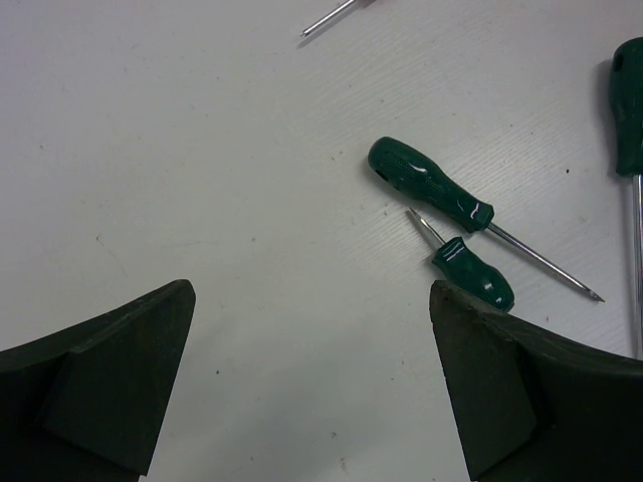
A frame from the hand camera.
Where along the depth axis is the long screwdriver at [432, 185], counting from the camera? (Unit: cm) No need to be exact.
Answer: ~27 centimeters
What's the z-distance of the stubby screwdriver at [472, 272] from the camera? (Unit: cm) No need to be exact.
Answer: ~26 centimeters
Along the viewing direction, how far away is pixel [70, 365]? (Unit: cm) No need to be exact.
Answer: ~8 centimeters
